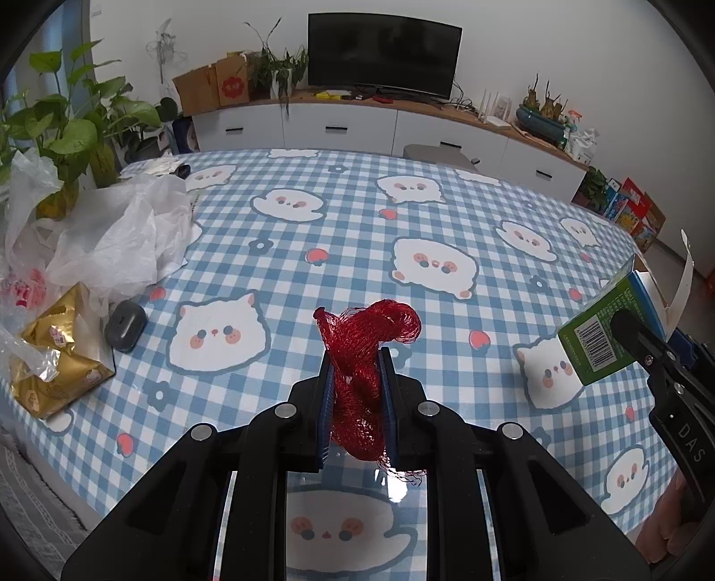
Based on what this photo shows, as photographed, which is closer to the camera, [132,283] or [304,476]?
[304,476]

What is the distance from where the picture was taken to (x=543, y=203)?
16.54 inches

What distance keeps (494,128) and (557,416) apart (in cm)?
135.3

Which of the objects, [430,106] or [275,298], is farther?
[430,106]

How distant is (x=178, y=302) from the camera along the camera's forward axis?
0.813ft

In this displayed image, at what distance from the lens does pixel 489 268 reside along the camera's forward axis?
0.301 metres

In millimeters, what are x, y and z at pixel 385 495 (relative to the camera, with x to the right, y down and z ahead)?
(23, 148, 161)

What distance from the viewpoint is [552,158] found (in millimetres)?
1061

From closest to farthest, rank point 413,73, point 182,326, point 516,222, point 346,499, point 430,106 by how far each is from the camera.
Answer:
point 346,499 → point 182,326 → point 516,222 → point 413,73 → point 430,106

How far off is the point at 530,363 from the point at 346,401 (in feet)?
0.729

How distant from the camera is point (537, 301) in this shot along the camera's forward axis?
27.7cm

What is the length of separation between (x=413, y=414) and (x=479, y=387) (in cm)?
17.6

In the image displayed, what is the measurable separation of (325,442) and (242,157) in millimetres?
516

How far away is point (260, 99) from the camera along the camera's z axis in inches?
42.95

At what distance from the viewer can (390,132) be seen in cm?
117.1

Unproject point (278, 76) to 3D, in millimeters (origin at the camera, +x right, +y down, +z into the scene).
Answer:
(-370, -1042, 980)

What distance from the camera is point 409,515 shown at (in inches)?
5.94

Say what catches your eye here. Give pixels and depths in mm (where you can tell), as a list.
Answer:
- carton (599,333)
- white plastic bag (116,233)
- small grey case (126,331): 201 mm
- crumpled red mesh net (364,353)
- gold foil package (74,368)
